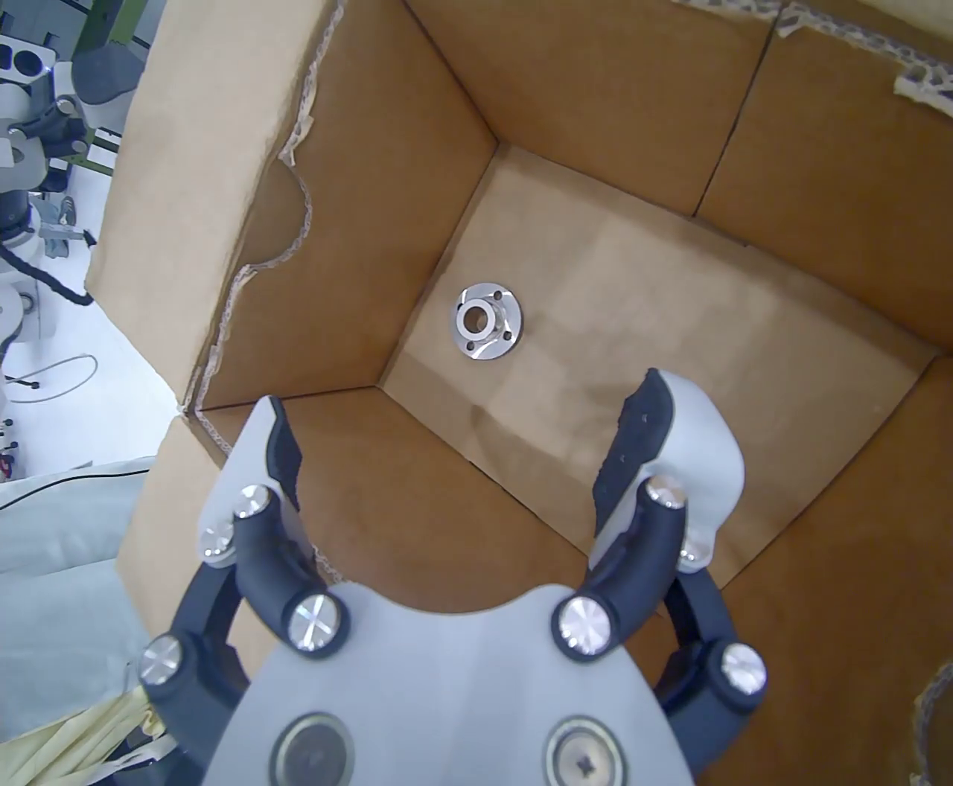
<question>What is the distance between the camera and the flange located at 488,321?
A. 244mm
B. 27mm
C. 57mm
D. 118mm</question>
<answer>A.</answer>
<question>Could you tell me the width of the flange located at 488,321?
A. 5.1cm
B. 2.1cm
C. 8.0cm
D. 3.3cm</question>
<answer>A.</answer>
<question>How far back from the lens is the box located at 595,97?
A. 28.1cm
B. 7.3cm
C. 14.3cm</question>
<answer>C.</answer>
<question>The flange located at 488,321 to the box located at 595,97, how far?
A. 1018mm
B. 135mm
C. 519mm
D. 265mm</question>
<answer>B.</answer>
